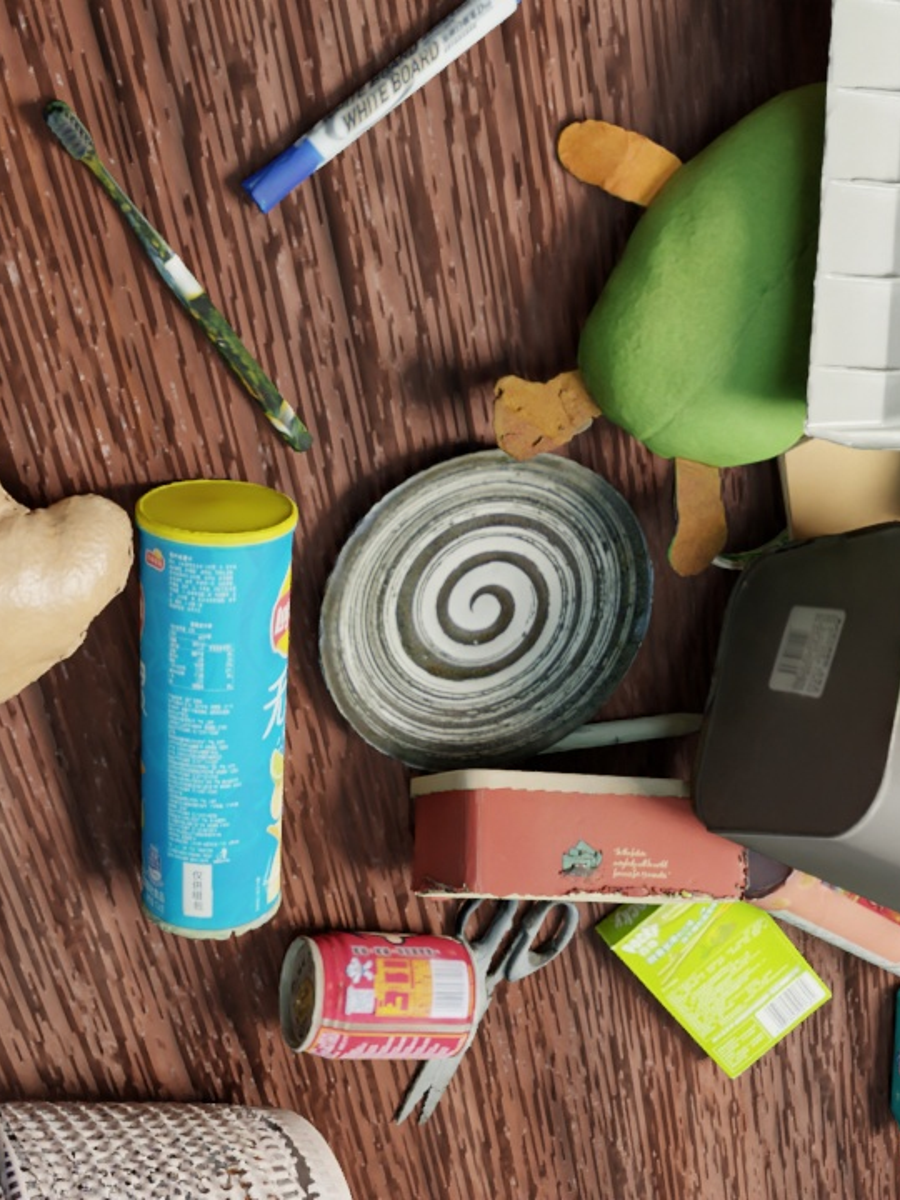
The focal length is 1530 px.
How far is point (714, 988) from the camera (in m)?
0.921
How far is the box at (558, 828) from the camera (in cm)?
80.6
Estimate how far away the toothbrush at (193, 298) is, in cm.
66.2
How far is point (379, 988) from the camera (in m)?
0.793
